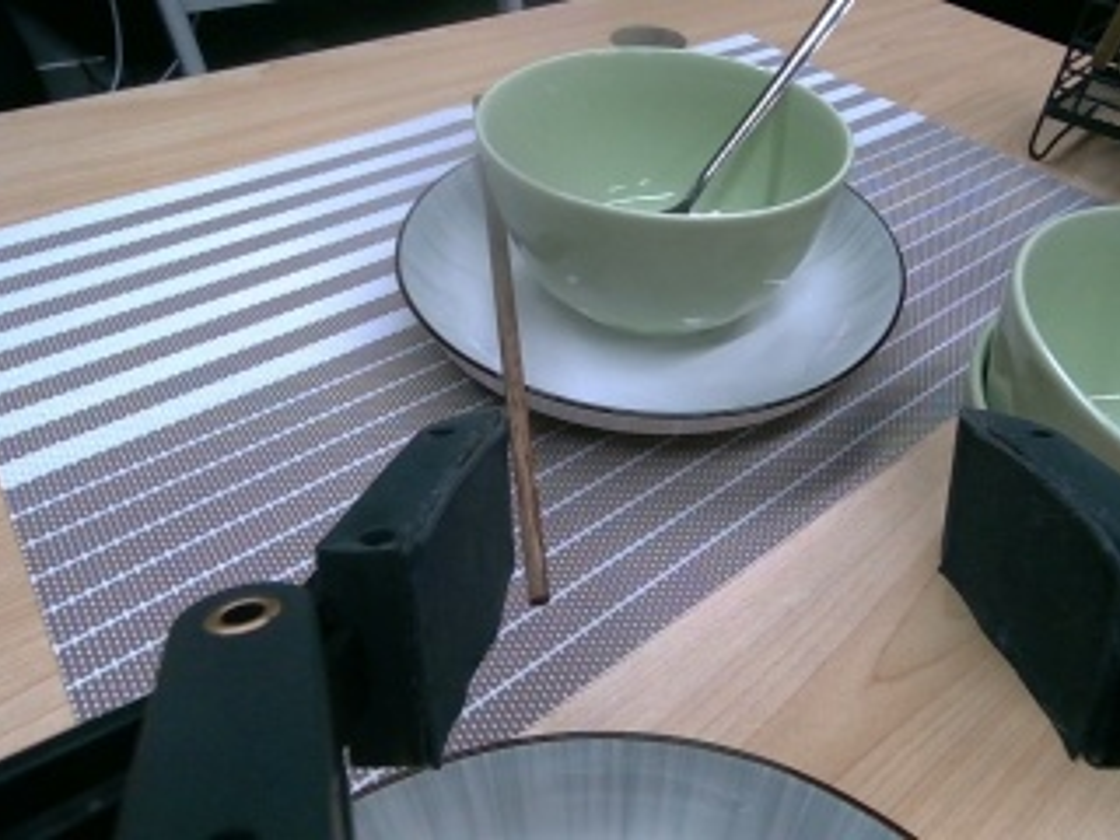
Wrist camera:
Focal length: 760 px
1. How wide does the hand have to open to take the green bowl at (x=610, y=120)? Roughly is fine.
4 inches
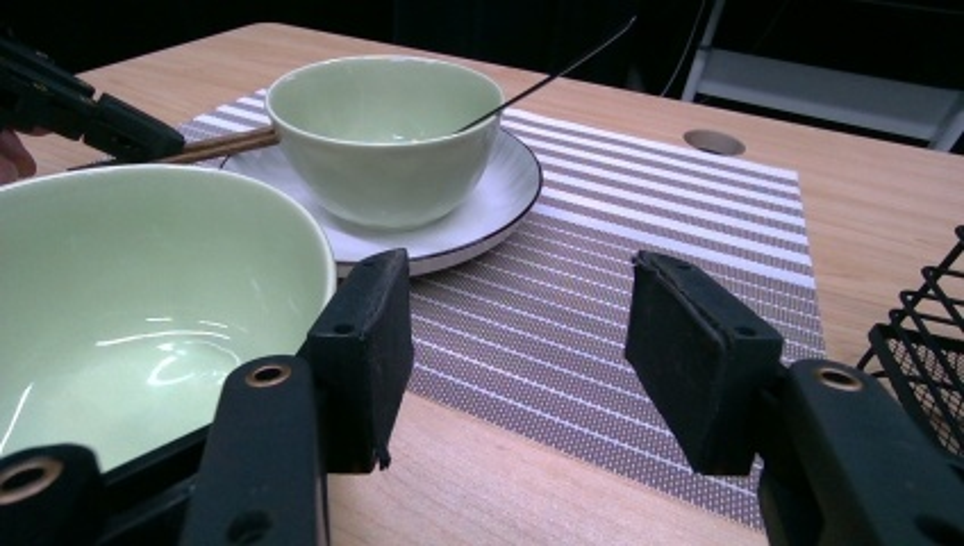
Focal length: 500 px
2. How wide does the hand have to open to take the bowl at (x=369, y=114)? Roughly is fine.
4 inches
